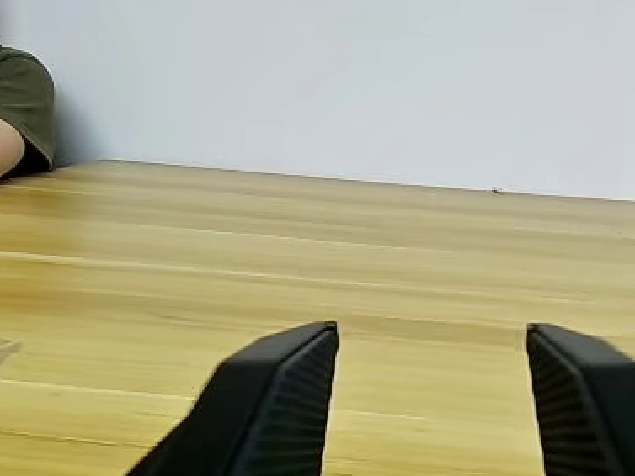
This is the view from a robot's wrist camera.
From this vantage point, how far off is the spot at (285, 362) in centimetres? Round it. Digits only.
8
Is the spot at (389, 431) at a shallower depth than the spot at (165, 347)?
yes
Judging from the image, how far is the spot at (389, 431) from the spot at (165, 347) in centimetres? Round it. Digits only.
16
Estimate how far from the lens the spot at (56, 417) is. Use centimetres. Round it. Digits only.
28
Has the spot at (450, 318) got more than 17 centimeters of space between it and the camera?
yes
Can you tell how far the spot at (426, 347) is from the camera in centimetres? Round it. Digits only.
34
